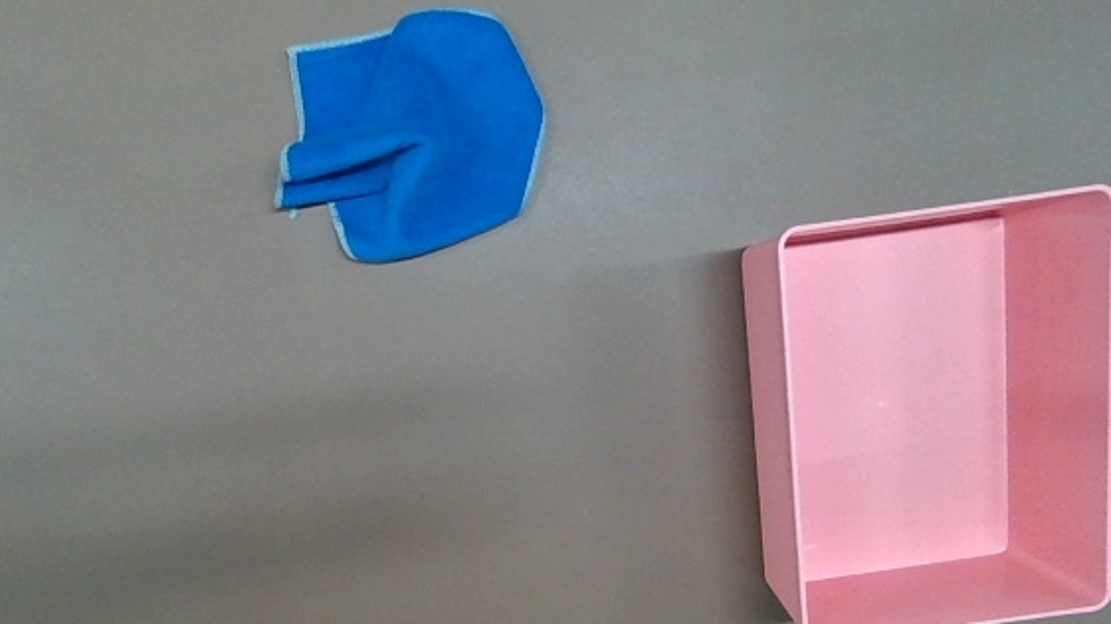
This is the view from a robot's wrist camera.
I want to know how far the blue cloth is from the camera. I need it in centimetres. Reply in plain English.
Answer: The blue cloth sits 60 cm from the camera.
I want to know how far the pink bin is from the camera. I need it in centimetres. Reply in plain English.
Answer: The pink bin sits 65 cm from the camera.
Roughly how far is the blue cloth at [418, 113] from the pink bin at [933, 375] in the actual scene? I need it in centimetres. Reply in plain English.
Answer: The actual distance between the blue cloth at [418, 113] and the pink bin at [933, 375] is close to 48 cm.
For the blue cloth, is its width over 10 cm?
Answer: Yes
